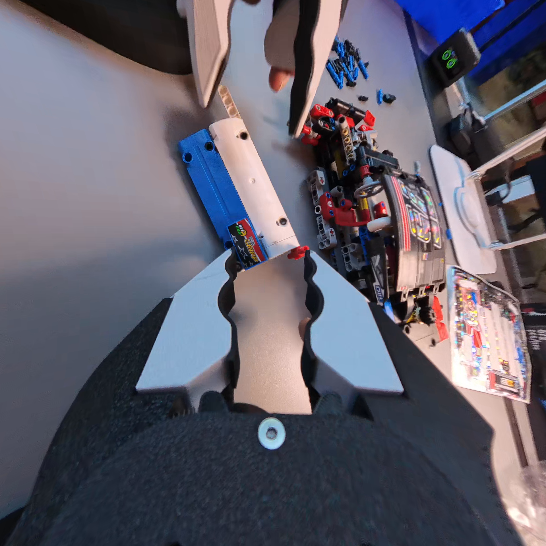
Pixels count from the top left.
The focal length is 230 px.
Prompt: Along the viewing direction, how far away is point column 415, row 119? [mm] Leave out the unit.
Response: 380

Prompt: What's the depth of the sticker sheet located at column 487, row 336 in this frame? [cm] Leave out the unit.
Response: 31.8

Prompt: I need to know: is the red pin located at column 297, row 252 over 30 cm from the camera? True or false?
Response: false

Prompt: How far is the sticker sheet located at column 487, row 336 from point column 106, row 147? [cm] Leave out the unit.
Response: 46.7

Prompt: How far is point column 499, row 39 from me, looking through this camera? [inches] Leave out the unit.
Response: 124.3

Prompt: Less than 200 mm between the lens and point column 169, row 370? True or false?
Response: true

